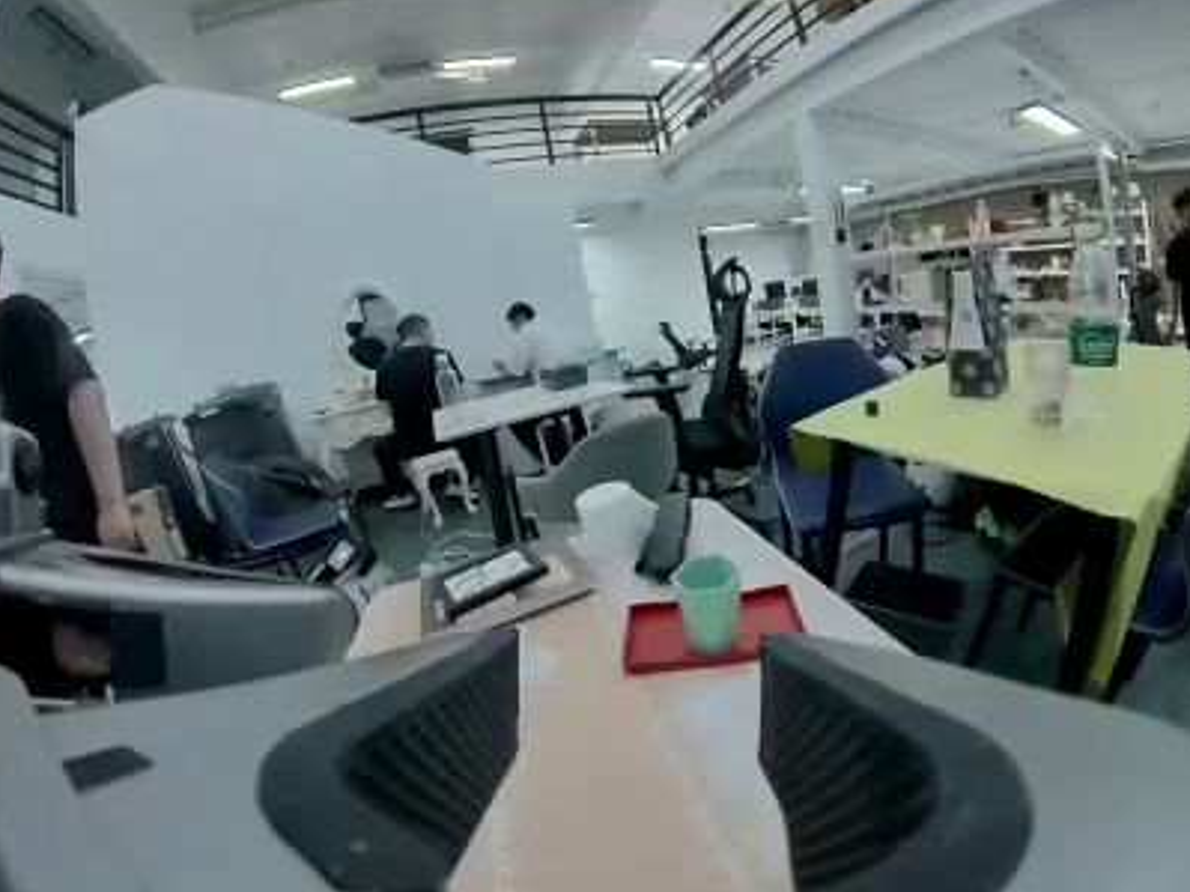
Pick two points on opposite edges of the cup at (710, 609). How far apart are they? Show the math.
Physical size ~ 9.6 cm
Edge pixels: (703, 559), (716, 651)
Apparent size = sqrt((716 - 703)**2 + (651 - 559)**2) = 93 px
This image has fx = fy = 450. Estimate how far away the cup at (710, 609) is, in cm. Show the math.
Distance from the camera = focal length * physical size / apparent size = 450 * 9.6 / 93 = 46.5 cm
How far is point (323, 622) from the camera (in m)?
0.11
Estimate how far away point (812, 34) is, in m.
2.93
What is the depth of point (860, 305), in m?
3.35
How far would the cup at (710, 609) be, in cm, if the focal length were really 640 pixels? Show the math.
Distance from the camera = focal length * physical size / apparent size = 640 * 9.6 / 93 = 66.1 cm
